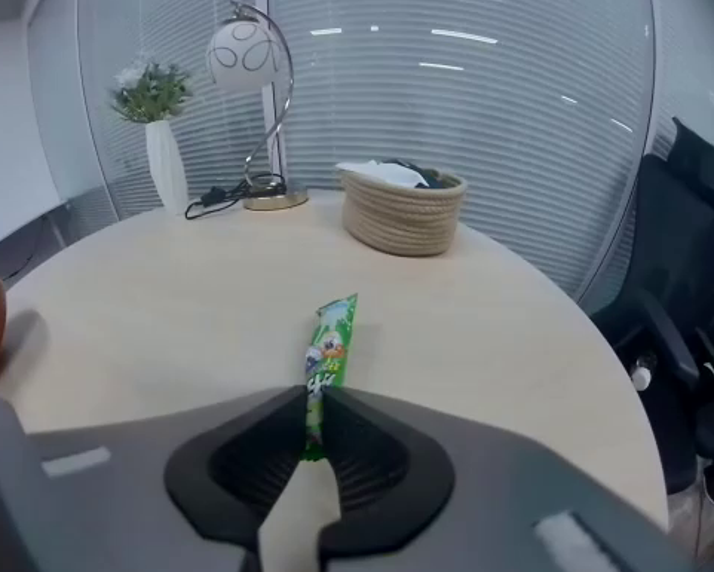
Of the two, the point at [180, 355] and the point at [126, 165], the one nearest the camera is the point at [180, 355].
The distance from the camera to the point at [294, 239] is 30.4 cm.
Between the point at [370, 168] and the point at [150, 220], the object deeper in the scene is the point at [150, 220].
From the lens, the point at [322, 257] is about 26.8 cm away.
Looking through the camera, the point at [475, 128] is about 44.5 cm away.
